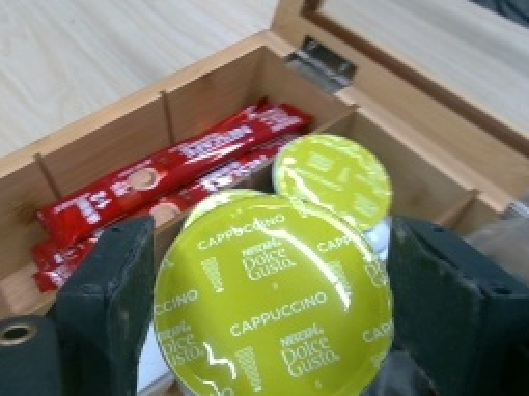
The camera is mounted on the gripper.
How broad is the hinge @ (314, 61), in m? 0.018
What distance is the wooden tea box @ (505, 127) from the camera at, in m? 0.195
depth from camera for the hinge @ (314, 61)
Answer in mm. 247
